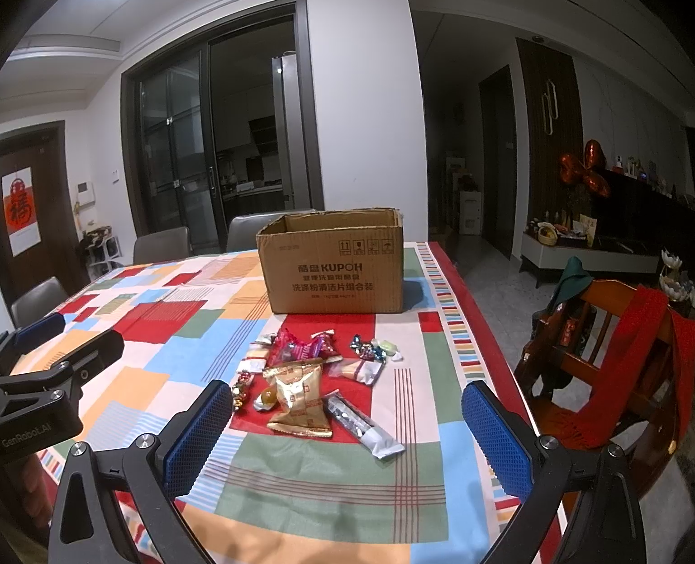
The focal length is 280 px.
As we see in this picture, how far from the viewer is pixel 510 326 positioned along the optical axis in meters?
1.576

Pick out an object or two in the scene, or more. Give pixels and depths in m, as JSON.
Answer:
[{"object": "silver stick pack", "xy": [364, 426], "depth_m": 0.245}, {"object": "gold pouch", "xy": [301, 401], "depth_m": 0.254}]

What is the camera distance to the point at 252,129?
338.6 centimetres

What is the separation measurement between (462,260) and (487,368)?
2.598 metres

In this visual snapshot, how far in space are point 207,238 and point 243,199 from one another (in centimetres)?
198.0

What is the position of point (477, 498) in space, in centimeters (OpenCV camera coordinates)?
(11.3, 18.5, 16.7)

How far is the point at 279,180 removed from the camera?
3702 mm

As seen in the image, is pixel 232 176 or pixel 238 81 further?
pixel 232 176

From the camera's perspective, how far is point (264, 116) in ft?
10.763

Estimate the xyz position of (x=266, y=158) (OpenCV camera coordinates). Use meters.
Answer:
(-1.177, -1.829, 3.700)

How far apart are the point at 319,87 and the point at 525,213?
2079mm

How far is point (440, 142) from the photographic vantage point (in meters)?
3.456

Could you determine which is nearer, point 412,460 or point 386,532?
point 386,532

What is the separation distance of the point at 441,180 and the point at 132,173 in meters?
3.685

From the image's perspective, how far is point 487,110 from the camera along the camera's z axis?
261.9cm

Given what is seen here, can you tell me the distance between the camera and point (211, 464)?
21.5 cm

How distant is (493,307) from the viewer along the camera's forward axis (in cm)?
182.5
